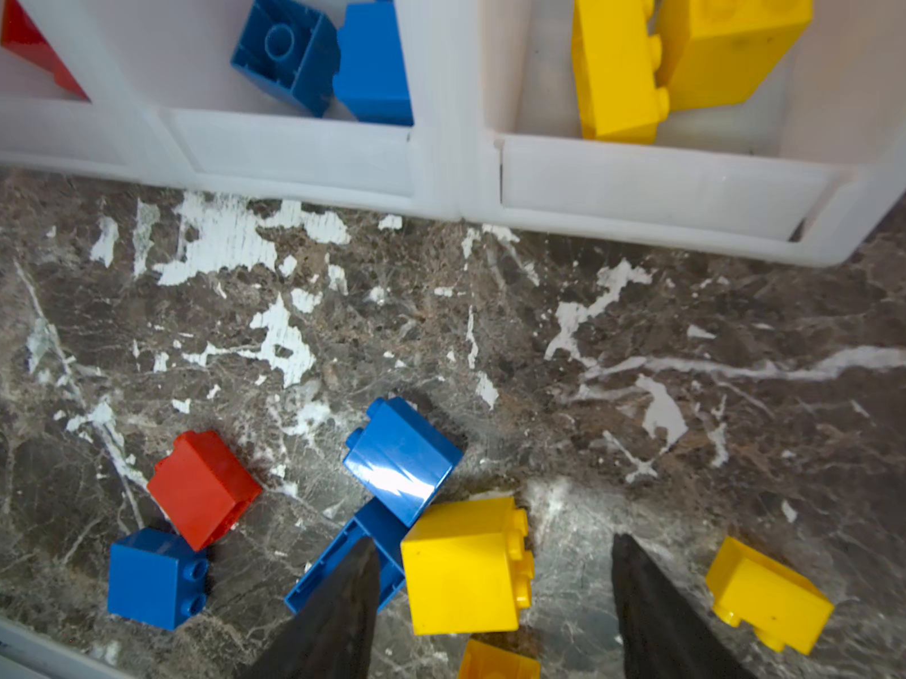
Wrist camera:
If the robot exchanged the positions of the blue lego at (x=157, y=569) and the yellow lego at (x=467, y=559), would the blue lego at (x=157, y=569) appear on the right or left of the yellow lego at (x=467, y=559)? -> right
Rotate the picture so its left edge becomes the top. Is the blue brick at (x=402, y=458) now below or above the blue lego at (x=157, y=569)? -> below
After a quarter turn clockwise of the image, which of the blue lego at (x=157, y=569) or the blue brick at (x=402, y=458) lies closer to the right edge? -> the blue brick
